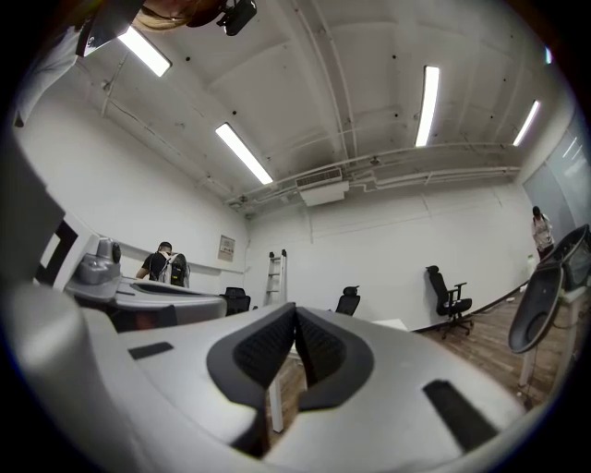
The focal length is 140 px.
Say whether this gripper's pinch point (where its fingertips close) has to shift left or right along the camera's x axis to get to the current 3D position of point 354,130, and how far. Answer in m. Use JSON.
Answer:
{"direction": "right", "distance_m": 1.068}

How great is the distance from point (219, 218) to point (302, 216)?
2.093 m

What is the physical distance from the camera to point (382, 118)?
191.5cm

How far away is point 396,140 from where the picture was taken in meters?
2.287

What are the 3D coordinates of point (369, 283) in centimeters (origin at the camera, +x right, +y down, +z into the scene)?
(147.5, 94.9, 243.8)

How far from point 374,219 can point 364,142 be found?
1.683 metres

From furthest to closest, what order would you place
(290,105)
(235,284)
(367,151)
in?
(235,284) > (367,151) > (290,105)

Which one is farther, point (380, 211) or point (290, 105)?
point (380, 211)

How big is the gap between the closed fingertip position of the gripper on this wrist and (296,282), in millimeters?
3112

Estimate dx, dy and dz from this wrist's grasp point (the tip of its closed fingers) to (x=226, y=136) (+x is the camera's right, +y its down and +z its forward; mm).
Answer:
(-932, -1423, 1487)

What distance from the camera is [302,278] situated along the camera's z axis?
302.6cm

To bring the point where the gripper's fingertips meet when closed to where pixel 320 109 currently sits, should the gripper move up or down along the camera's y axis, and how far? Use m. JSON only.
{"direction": "up", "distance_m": 2.139}

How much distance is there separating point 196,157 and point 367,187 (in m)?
3.647

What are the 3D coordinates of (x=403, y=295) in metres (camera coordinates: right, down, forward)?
(2.042, 1.139, 2.097)

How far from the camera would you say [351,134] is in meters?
2.260

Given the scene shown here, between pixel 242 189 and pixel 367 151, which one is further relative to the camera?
pixel 242 189

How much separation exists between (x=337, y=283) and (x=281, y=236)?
1819 mm

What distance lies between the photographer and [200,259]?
8.300 feet

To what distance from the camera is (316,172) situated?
2.791 metres

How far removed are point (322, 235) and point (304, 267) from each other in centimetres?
86.0

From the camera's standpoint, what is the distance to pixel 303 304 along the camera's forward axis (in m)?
2.803

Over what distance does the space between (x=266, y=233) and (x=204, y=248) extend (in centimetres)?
168.6

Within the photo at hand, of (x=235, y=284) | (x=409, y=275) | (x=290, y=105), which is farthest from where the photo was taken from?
(x=235, y=284)

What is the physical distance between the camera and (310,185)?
2.758 m

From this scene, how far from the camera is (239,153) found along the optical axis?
1894 mm

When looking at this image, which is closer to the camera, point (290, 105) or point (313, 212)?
point (290, 105)

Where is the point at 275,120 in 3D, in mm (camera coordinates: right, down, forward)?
(-320, -1978, 2010)
